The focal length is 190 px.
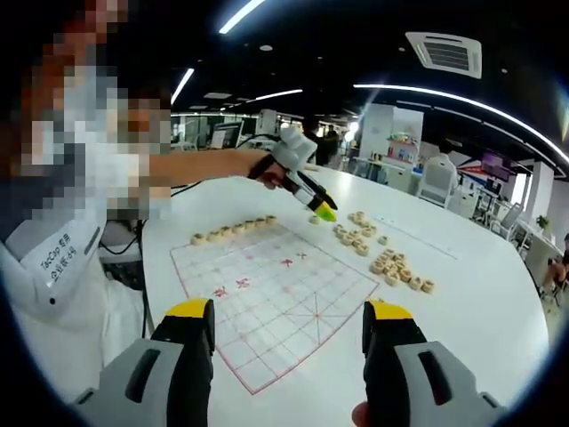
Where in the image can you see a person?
[80,205]

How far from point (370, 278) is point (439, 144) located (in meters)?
5.67

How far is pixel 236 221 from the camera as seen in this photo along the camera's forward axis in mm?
430

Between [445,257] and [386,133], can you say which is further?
[386,133]

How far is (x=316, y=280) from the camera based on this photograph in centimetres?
27.6

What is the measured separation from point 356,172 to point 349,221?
3.82m

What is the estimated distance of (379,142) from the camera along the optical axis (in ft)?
14.26

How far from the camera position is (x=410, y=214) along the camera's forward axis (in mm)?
597

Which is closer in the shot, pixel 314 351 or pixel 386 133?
pixel 314 351

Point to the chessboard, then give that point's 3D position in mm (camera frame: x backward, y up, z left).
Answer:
(276,294), at (-244, -110, 17)

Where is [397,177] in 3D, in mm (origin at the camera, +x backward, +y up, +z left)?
(-2814, 648, -1899)

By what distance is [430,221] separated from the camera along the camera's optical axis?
1.846 feet

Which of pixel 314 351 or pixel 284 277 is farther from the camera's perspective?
pixel 284 277

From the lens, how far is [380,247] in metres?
0.38

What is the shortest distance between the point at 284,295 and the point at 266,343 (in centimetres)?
8.1

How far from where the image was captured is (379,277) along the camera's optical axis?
0.941ft

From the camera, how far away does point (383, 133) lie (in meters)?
4.22

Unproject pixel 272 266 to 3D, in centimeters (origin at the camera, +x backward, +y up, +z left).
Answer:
(-30.0, -8.5, 2.6)

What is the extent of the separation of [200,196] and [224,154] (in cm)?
28.3
